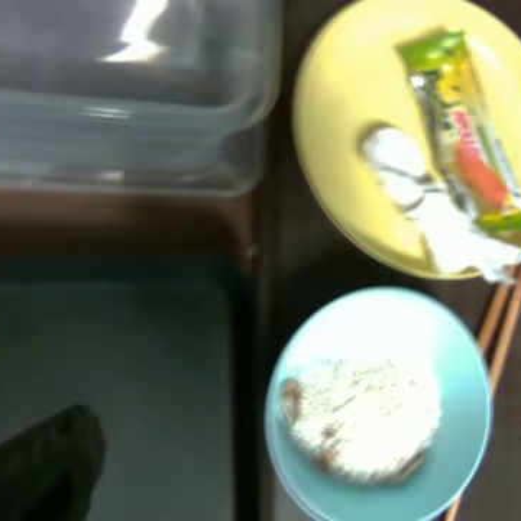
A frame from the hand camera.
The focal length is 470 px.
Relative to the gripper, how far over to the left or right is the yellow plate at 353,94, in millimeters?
right by 25 millimeters
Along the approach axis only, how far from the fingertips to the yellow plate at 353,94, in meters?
approx. 0.238 meters
